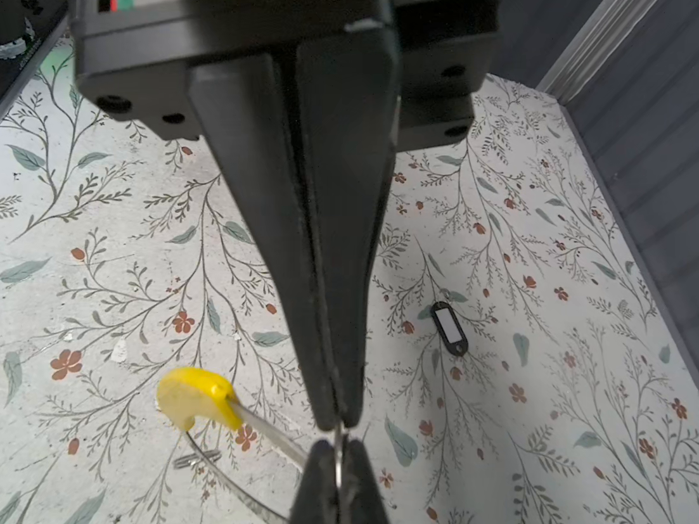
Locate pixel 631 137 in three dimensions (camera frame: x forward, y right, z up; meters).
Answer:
(0.641, 0.426, 0.178)

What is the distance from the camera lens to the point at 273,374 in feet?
1.053

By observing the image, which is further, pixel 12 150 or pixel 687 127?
pixel 687 127

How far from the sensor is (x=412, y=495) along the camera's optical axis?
314mm

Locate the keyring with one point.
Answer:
(244, 493)

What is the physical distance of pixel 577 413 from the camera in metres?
0.401

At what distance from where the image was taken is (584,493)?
364mm

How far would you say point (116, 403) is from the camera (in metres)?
0.275

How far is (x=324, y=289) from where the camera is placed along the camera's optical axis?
0.093 meters

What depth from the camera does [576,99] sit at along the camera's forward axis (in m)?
0.758

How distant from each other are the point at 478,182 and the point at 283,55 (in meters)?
0.481

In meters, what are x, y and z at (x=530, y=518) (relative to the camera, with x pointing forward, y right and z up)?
(0.337, 0.133, -0.176)

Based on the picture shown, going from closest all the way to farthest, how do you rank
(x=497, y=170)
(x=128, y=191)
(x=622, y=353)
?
(x=128, y=191) → (x=622, y=353) → (x=497, y=170)

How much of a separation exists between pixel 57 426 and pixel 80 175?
0.186 m

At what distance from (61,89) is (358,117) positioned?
0.419 metres

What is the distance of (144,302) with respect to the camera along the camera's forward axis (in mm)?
312

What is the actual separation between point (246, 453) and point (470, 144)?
0.447 m

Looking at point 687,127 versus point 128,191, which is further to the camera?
point 687,127
